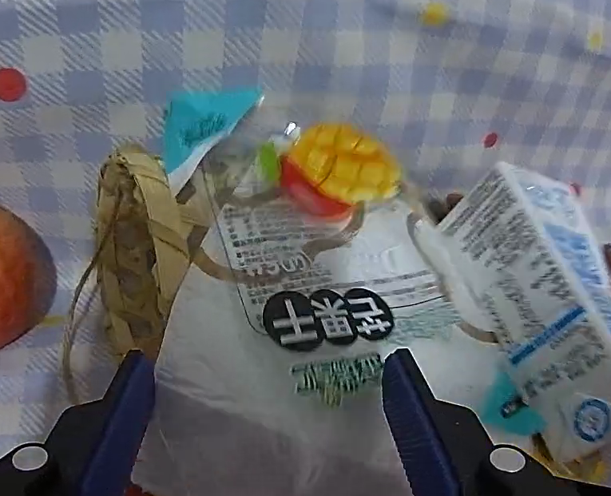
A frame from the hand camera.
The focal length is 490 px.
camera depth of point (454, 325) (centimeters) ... 15.6
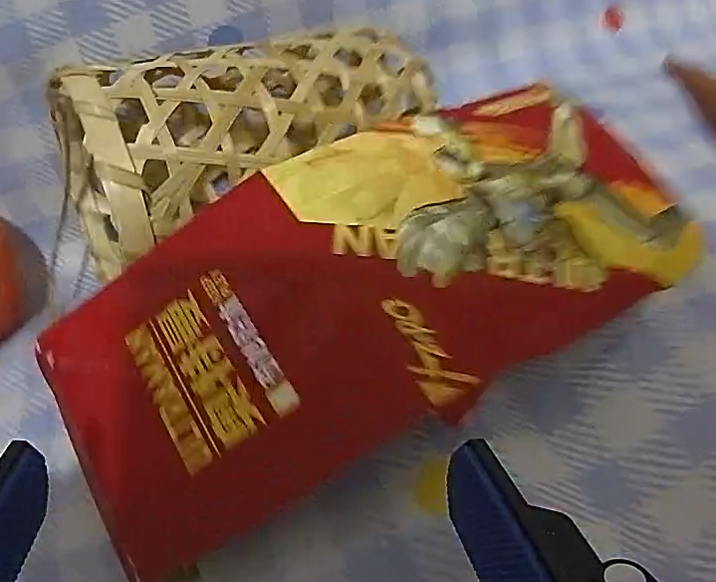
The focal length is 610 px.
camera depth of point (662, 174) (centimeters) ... 22.2
